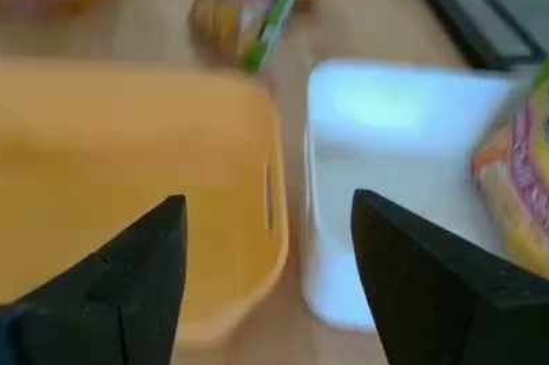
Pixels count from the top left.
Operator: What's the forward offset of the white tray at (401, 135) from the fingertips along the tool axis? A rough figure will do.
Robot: about 9 in
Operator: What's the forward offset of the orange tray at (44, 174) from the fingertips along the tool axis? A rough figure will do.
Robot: about 7 in
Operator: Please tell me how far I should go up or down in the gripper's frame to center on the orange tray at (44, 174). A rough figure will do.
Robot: 3 in down
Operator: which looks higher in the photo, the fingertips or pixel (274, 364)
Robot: the fingertips
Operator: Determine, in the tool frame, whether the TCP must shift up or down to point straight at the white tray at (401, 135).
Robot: down
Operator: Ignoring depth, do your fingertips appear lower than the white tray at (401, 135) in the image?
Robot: yes
